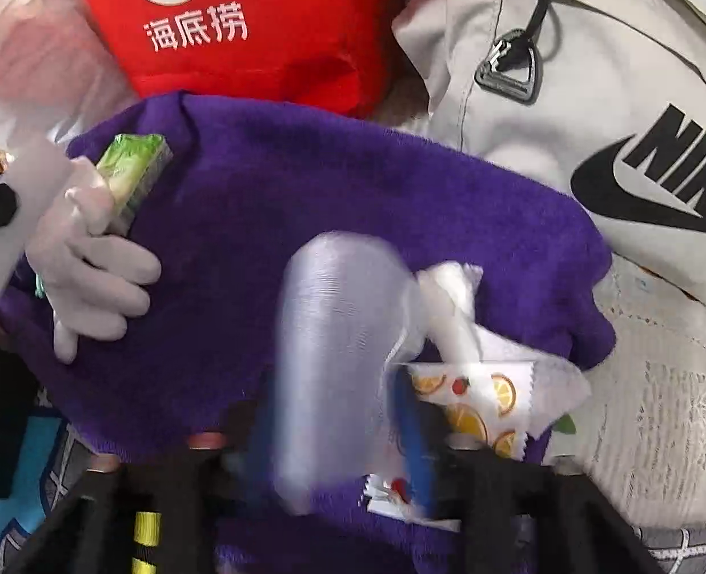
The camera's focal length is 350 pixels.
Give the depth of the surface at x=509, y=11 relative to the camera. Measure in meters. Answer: Roughly 0.124 m from the viewpoint.
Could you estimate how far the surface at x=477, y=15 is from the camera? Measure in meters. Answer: About 0.138 m from the camera.
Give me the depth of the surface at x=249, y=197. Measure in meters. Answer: 0.204 m.
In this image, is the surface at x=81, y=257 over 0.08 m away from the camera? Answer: yep
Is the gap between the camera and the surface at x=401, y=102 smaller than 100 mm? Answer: nope
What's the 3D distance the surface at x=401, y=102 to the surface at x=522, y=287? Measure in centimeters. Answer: ~17.9 cm
